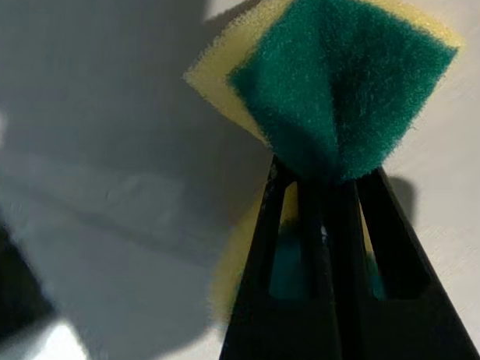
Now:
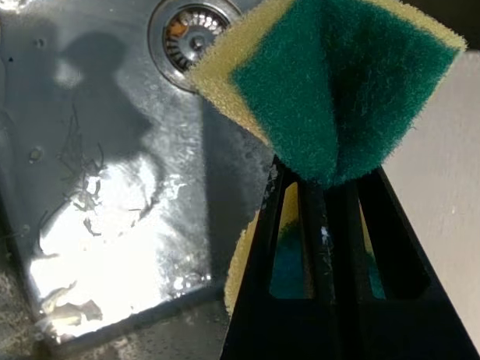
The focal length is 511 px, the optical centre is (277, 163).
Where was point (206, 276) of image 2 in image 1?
[142, 157]
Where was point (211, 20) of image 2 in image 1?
out of view
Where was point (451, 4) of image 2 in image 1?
out of view
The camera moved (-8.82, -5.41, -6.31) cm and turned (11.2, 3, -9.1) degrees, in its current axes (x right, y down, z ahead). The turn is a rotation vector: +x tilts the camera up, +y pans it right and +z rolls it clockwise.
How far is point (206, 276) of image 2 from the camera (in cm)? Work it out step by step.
In image 1: (142, 157)
Lens distortion: small
Without the rotation = (142, 157) rotated by (-11.2, -3, 9.1) degrees = (106, 234)
Shift in x = 106 - 206 = -100 px
Pixels from centre = 106 - 277 = -171 px
Depth = (focal length × move right - pixels from centre × move ahead) / shift = (511 × (-8.82) - (-171) × (-6.31)) / (-100) = (-4507.02 - 1079.01) / (-100) = -5586.03 / (-100) = 55.9 cm
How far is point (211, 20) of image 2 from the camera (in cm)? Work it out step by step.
In image 1: out of view, so can't triangulate
Depth ≈ 57.7 cm
